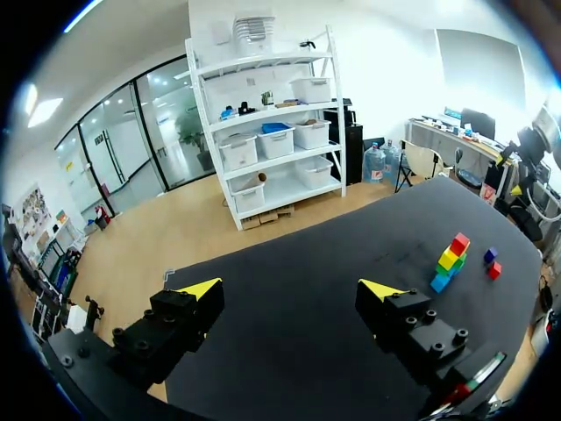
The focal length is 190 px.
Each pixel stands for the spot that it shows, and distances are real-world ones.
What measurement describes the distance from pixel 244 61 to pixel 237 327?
159.5 centimetres

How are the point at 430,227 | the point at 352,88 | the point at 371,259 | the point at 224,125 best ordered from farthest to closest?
the point at 352,88 → the point at 224,125 → the point at 430,227 → the point at 371,259

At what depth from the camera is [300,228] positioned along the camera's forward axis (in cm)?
159.5

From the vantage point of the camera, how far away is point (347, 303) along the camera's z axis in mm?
309

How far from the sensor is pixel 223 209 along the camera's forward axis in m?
2.014

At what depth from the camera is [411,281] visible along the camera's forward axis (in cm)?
31.2

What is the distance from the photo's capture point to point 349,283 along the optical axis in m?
0.345

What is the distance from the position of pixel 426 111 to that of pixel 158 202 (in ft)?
15.381

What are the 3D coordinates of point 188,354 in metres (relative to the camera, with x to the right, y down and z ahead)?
(-0.192, 0.269, 0.238)

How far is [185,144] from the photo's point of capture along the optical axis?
2458 mm

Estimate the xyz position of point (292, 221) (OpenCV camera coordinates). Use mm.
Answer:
(32, 64, 1689)

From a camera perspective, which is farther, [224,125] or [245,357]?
[224,125]

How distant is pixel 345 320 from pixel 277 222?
144.7 cm

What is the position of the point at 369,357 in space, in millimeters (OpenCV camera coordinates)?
(133, 236, 215)

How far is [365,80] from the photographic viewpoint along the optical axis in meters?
1.708

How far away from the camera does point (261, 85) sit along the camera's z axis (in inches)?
57.74

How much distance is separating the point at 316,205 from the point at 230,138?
103.7 cm

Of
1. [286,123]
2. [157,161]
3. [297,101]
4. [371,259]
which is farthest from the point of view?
[157,161]

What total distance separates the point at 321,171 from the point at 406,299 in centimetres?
168.3

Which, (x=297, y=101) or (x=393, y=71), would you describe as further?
(x=393, y=71)

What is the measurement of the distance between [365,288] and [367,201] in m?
1.837

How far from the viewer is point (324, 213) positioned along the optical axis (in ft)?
5.621

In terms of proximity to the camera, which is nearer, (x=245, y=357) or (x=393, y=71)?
(x=245, y=357)
